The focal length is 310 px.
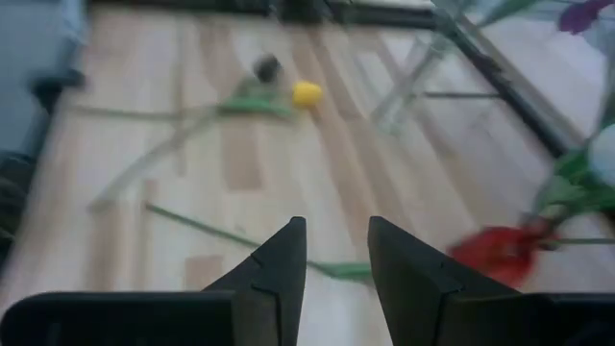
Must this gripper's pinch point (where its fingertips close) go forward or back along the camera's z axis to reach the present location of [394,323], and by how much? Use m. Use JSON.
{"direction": "back", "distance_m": 0.027}

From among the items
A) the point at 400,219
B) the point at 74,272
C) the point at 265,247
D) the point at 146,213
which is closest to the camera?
the point at 265,247

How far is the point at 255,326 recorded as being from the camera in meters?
0.04

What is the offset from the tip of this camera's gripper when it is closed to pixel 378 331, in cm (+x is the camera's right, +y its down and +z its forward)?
(5.6, 13.2, 18.7)

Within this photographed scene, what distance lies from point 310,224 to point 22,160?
1.042ft

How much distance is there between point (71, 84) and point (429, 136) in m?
0.51

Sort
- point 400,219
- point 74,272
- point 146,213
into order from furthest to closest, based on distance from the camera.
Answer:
point 400,219, point 146,213, point 74,272

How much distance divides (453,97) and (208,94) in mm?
430

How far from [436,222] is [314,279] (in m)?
0.18

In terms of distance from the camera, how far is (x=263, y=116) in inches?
17.41

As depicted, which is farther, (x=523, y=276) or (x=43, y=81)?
(x=43, y=81)

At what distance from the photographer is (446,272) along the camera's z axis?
0.07 meters

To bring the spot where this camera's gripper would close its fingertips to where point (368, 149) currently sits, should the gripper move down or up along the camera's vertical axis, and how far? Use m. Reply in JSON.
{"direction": "up", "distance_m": 0.054}

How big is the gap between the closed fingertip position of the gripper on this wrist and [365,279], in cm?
24.0

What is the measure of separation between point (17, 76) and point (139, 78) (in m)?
0.14

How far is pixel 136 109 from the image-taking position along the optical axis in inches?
15.97

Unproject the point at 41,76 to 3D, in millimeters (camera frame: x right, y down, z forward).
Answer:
(-344, -126, 397)

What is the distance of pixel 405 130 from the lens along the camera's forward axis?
487 millimetres

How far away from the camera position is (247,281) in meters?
0.06

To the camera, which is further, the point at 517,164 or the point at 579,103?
the point at 579,103

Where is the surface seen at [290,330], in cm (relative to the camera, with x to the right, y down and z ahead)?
(-0.4, 3.6, 7.2)

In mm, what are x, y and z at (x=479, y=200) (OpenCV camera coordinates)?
(236, 36, 427)

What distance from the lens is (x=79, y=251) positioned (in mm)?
287

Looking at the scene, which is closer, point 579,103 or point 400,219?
point 400,219

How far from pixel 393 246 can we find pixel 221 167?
32.1 cm

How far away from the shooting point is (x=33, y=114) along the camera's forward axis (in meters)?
0.37

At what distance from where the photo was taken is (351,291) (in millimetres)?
314
